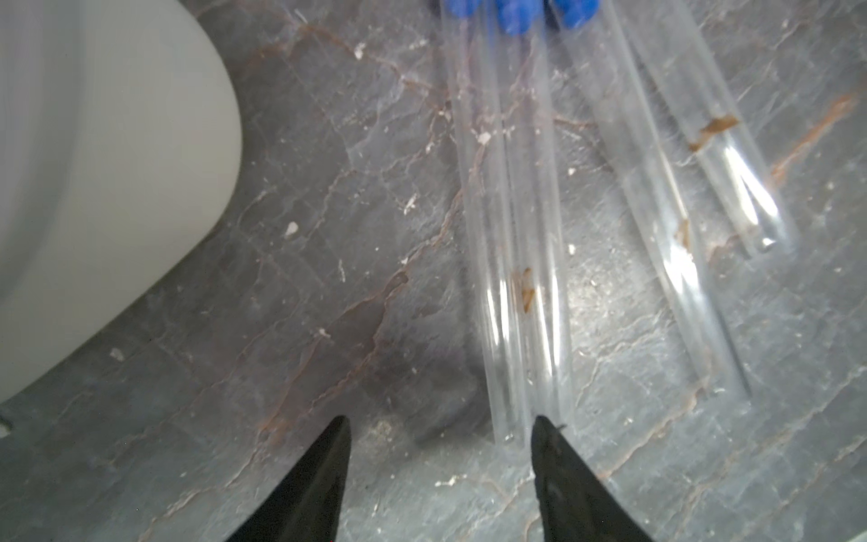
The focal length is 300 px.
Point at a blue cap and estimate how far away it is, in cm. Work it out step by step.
Position in the image: (522, 19)
Edges: (498, 17), (538, 17)
Size in pixels = 538 - 498 = 40 px
Actual size ~ 1.3 cm
Distance from the camera = focal length * actual size / size in pixels = 300 * 1.3 / 40 = 9.8 cm
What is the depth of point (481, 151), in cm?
10.1
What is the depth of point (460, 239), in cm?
10.4
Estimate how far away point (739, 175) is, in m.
0.109
